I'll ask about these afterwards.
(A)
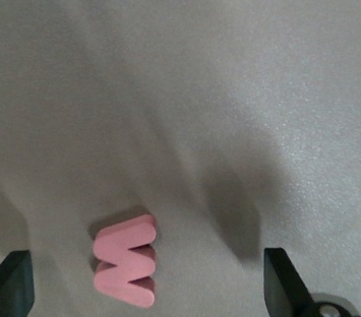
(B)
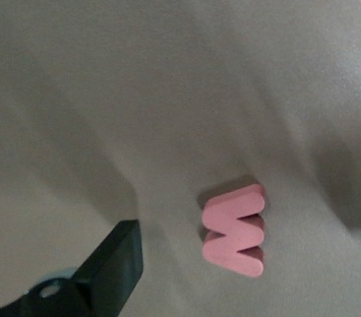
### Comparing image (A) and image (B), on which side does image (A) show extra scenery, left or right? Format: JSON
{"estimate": "right"}

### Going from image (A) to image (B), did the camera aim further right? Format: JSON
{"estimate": "no"}

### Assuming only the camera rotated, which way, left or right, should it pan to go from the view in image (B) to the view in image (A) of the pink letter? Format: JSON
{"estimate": "right"}

